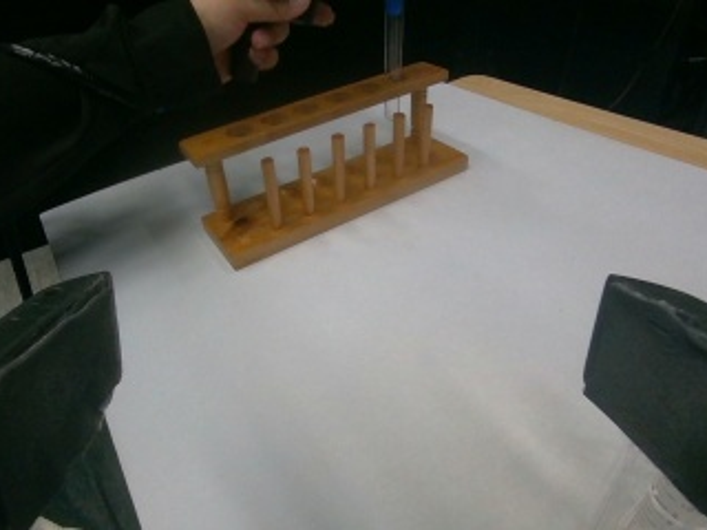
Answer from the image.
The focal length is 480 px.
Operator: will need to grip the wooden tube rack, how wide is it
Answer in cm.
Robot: Approximately 10 centimetres
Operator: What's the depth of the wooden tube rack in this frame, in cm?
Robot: Approximately 39 centimetres
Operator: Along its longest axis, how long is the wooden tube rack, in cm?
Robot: Approximately 20 centimetres
